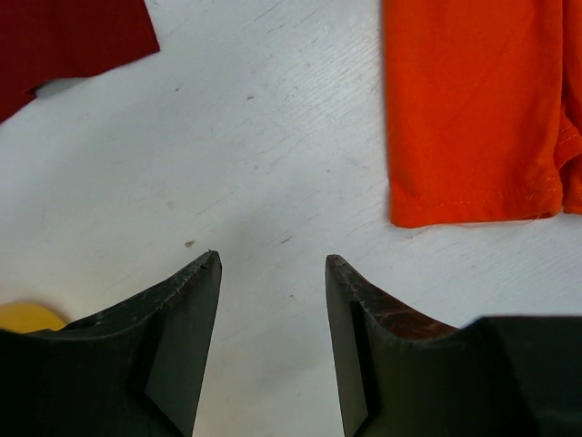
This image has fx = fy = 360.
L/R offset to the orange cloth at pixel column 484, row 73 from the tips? 12 centimeters to the right
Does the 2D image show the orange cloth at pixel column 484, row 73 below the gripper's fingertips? no
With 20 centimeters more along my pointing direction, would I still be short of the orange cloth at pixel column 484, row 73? no
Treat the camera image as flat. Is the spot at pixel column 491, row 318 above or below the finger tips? below
